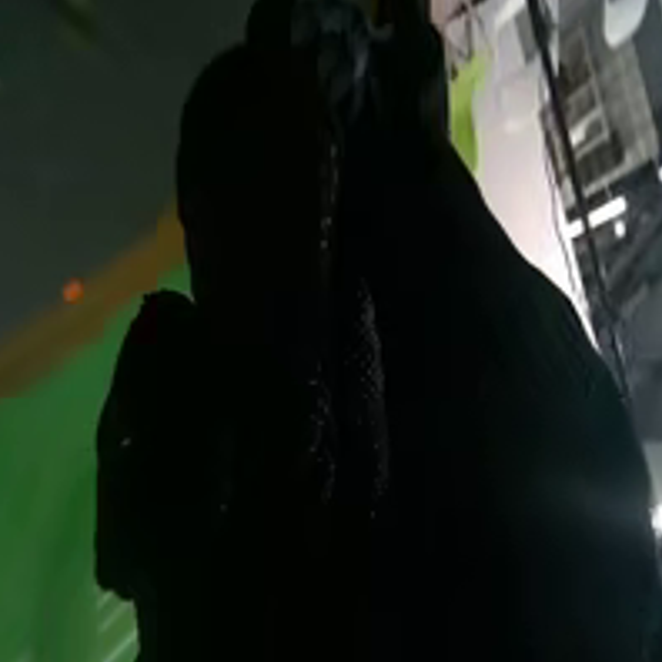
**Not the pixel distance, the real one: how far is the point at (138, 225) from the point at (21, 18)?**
I'd say 164 mm.

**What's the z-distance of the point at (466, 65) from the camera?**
2621 mm.

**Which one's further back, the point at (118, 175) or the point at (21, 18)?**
The point at (118, 175), it's more distant.

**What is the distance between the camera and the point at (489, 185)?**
Roughly 2850 mm.

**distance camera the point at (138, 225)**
Somewhere near 287 mm.

